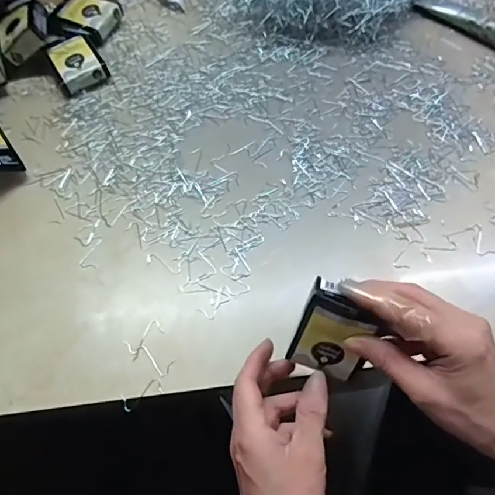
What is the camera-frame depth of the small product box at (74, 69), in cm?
54.4
